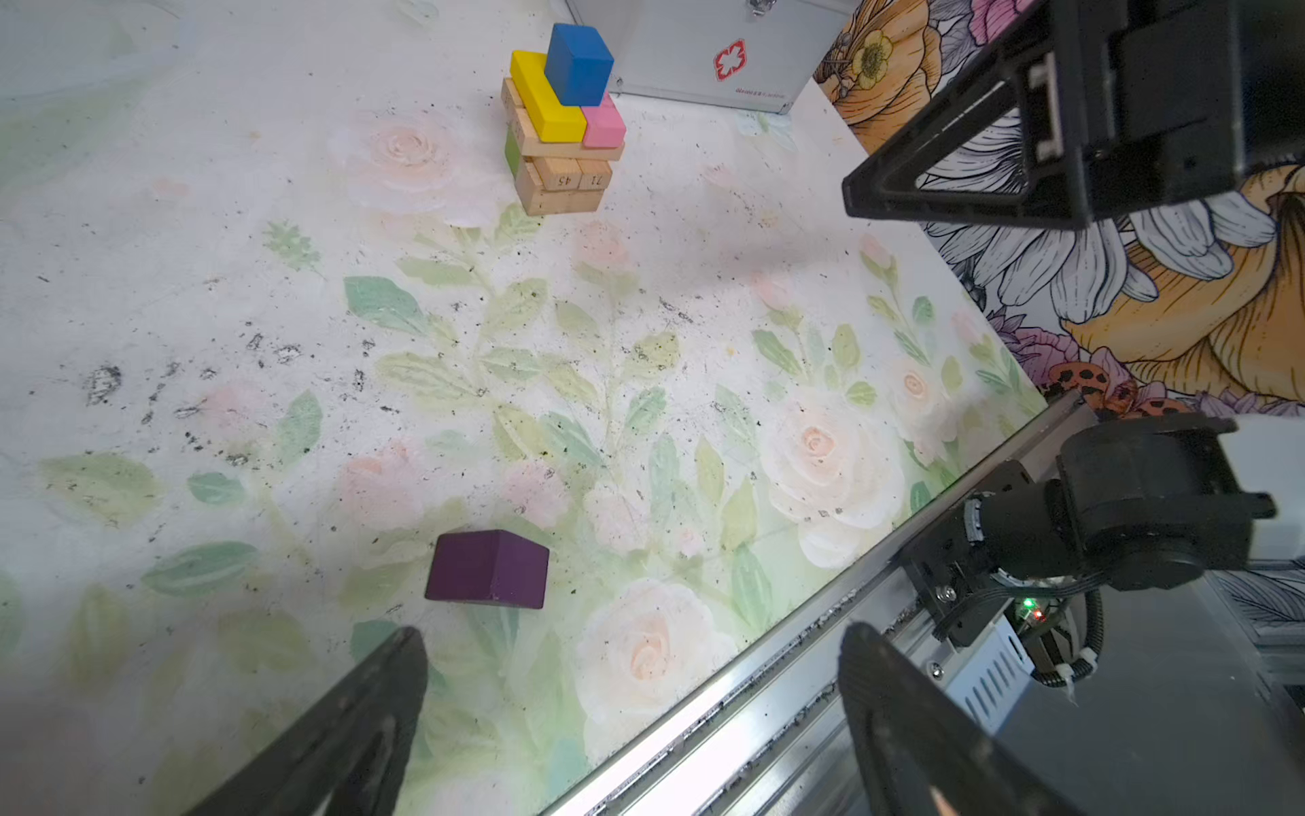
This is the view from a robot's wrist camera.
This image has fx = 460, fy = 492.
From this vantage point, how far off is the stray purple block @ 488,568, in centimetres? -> 21.3 centimetres.
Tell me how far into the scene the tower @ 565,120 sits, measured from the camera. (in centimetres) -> 29.4 centimetres.
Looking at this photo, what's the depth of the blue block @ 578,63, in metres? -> 0.278 metres.
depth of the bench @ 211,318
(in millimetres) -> 238 millimetres.
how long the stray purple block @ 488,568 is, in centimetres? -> 5.7 centimetres.
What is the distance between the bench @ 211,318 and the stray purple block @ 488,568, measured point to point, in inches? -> 7.5 inches.
